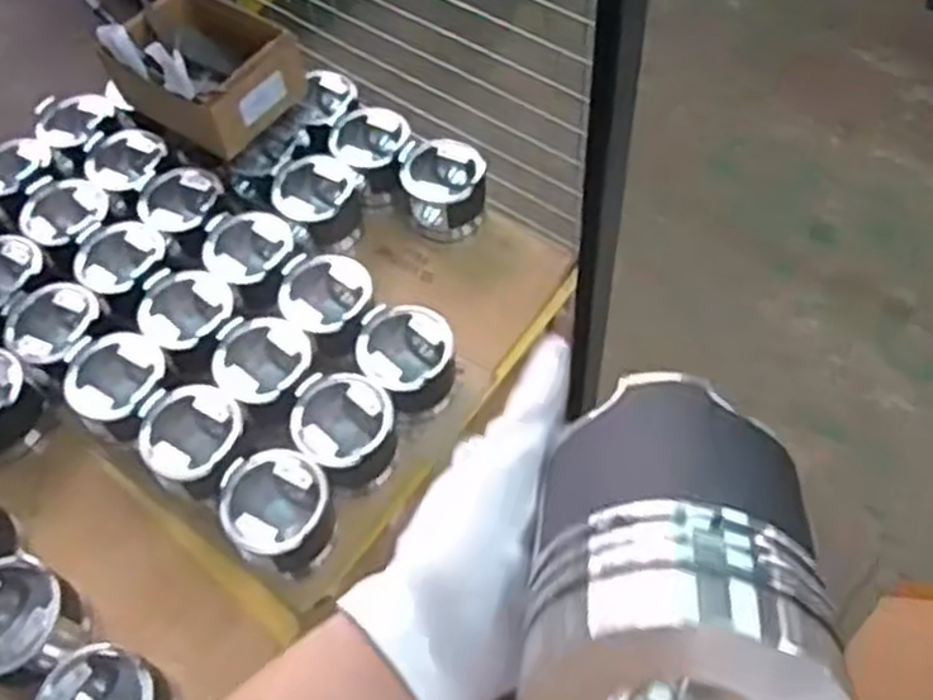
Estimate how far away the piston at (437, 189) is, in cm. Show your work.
Opposite edges: (442, 138), (442, 240)
Actual size ≈ 12.6 cm
Apparent size = 240 − 138 = 102 px
Focal length ≈ 920 px
Depth = focal length × actual size / apparent size = 920 × 12.6 / 102 = 113.6 cm
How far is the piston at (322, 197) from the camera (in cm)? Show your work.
Opposite edges: (322, 154), (322, 251)
Actual size ≈ 11.9 cm
Apparent size = 251 − 154 = 97 px
Depth = focal length × actual size / apparent size = 920 × 11.9 / 97 = 112.9 cm
